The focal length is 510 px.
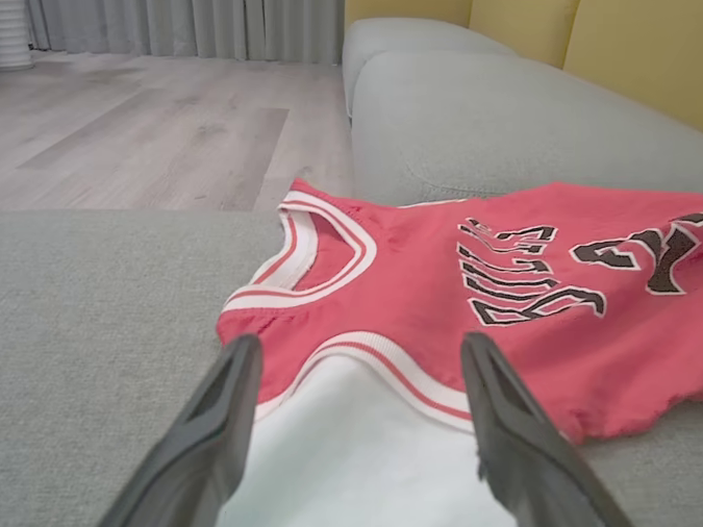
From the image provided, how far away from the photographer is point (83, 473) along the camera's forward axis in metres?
0.176

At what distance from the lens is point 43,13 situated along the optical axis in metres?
3.290

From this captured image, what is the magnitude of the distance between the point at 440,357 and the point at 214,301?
13.1 cm

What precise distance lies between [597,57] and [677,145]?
745mm

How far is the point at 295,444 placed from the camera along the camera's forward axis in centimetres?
16.2

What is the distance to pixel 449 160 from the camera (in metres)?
0.640

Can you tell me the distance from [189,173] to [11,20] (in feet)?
6.414

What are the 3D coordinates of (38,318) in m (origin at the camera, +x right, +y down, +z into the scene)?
(-0.161, 0.028, 0.261)

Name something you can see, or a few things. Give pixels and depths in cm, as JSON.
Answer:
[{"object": "white panel", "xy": [359, 495], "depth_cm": 15.8}]

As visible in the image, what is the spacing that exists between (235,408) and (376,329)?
0.128 metres

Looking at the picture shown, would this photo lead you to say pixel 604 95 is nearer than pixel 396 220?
No

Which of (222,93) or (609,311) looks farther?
(222,93)

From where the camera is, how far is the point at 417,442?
0.174m

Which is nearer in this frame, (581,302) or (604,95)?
(581,302)

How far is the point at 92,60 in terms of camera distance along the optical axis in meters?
3.129

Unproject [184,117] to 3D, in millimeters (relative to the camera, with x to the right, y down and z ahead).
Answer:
(-657, -576, 2081)

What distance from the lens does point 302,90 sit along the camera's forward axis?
2682mm

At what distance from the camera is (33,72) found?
2.753 metres
